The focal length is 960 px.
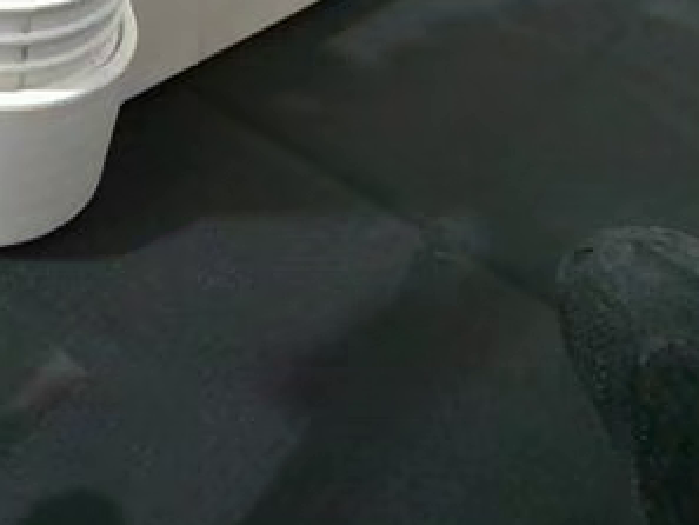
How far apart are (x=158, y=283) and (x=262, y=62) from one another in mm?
85

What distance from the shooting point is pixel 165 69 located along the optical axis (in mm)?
216

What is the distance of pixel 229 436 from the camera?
0.160 m

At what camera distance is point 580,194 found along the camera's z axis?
24.3 centimetres

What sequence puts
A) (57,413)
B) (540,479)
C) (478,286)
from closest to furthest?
(57,413)
(540,479)
(478,286)

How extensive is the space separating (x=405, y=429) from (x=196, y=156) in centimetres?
7.5

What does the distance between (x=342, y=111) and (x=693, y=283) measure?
156mm

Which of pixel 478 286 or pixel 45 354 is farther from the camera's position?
pixel 478 286

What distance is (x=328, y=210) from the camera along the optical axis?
208 mm

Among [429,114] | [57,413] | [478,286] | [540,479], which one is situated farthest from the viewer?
[429,114]

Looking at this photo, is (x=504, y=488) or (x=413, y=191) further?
(x=413, y=191)

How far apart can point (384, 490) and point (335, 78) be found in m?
0.119

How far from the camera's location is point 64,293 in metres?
0.168

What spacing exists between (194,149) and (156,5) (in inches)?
1.28

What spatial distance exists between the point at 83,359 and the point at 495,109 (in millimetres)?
142

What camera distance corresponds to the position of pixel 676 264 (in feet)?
0.301

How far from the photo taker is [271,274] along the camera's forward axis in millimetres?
189

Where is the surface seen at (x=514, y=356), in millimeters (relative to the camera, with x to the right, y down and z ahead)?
(32, 18, 195)

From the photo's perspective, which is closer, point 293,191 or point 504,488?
point 504,488

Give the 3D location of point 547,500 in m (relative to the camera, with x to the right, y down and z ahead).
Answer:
(0.033, 0.040, 0.173)

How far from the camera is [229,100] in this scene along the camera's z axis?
0.225 m

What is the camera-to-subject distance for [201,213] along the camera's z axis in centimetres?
19.4

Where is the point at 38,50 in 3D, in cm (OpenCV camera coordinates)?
(-5.0, -3.4, 14.6)
